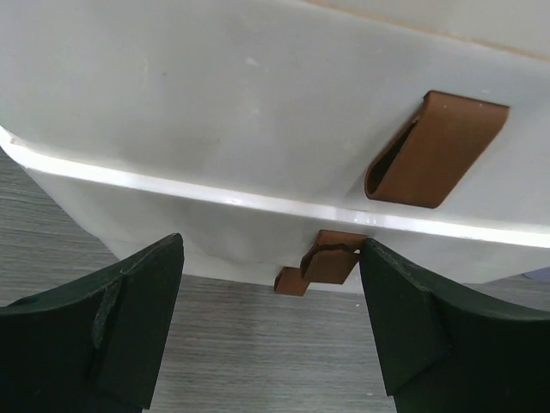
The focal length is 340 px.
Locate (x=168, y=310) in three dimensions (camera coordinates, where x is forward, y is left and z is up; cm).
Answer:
(13.0, 4.2, -4.0)

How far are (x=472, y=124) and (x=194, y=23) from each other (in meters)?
0.07

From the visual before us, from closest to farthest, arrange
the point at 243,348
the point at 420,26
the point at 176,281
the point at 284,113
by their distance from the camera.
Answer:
the point at 420,26
the point at 284,113
the point at 176,281
the point at 243,348

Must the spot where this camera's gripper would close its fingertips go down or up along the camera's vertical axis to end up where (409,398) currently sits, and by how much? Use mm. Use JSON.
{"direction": "down", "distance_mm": 37}

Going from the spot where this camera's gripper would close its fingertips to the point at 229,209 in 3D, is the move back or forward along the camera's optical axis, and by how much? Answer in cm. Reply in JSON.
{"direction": "back", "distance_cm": 2.0}

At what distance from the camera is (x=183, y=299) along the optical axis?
0.25 m

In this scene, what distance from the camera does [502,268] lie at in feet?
0.55

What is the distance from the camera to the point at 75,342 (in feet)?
0.23

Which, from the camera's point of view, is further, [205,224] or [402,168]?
[205,224]

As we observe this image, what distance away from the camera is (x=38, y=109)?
3.86 inches

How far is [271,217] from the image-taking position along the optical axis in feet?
0.43

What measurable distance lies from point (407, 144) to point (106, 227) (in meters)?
0.14

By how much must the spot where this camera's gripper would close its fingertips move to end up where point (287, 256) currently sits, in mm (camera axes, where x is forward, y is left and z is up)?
(19, -8, -7)

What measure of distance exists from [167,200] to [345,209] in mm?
68

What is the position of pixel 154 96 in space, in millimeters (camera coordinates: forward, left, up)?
(93, 34, 30)

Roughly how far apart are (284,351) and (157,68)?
0.717 feet

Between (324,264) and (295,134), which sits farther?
(324,264)

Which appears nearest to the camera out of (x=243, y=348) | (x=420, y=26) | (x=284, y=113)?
(x=420, y=26)

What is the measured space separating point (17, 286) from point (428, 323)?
0.870ft

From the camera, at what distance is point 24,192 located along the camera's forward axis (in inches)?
10.16

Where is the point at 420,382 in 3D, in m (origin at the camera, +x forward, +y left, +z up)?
(0.087, -0.038, -0.046)

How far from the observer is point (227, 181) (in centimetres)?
12.1

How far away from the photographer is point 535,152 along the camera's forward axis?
0.10m

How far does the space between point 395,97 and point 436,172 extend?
0.03m

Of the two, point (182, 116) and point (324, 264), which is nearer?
point (182, 116)

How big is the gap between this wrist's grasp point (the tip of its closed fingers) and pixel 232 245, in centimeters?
2.2

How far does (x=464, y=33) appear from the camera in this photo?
73 millimetres
